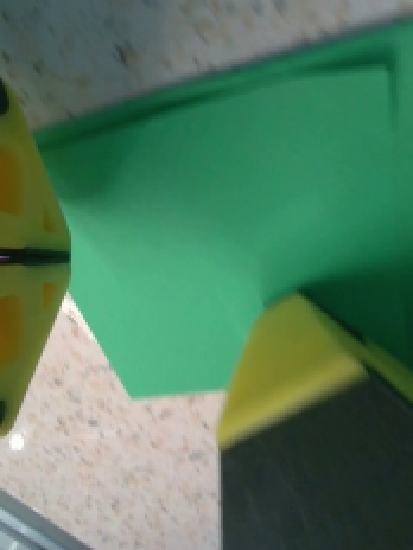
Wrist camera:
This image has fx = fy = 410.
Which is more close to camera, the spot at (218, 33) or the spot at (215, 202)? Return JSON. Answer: {"result": "spot at (218, 33)"}
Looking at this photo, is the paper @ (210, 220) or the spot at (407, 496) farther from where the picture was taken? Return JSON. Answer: {"result": "paper @ (210, 220)"}
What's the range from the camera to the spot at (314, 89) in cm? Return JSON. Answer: {"result_cm": 8.1}
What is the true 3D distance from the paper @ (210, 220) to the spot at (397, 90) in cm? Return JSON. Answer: {"result_cm": 4.9}
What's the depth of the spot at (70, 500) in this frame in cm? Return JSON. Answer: {"result_cm": 19.6}
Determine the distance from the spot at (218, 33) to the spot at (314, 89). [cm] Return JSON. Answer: {"result_cm": 2.2}
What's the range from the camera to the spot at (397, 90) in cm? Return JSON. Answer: {"result_cm": 8.0}
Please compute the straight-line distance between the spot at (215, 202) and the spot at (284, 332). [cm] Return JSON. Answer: {"result_cm": 3.5}
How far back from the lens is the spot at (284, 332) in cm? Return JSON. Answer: {"result_cm": 9.7}
